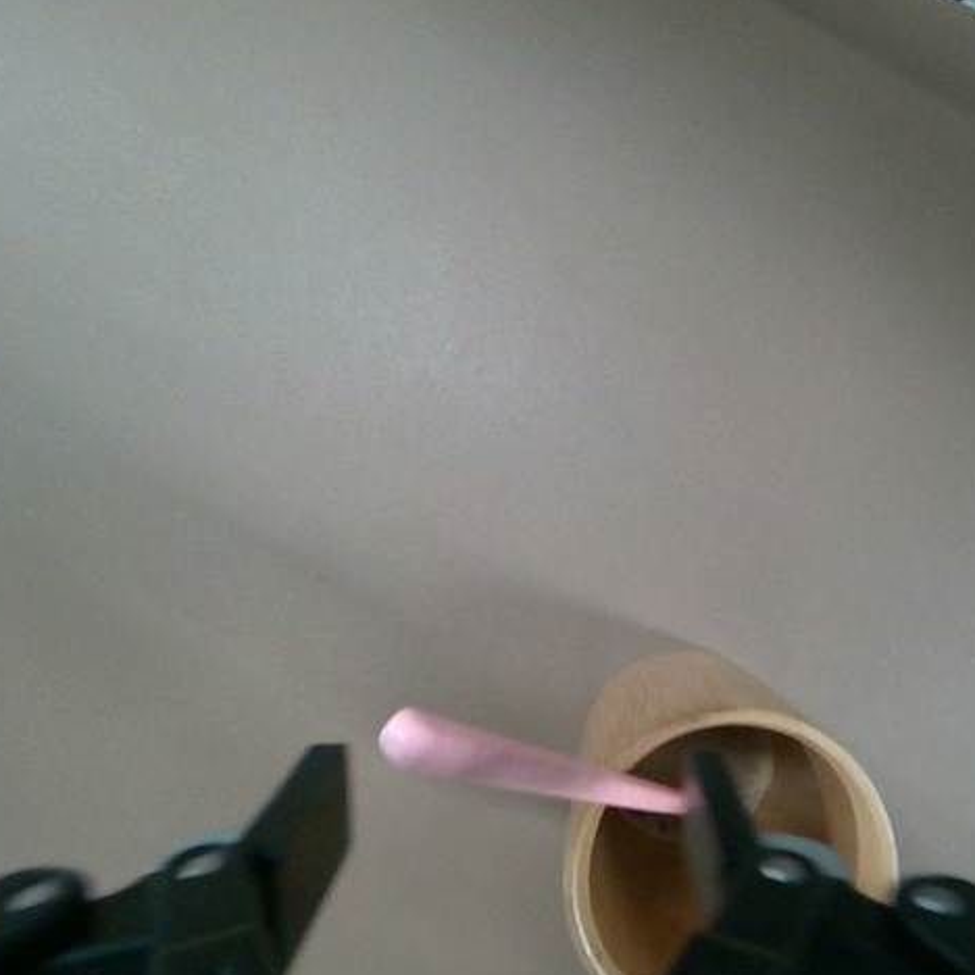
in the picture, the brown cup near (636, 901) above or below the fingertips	Below.
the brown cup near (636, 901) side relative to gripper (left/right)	Right.
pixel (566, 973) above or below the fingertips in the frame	Below.
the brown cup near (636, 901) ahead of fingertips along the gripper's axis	6.9 cm.
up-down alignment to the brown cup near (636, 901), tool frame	7.2 cm down.
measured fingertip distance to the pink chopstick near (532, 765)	1.1 cm.
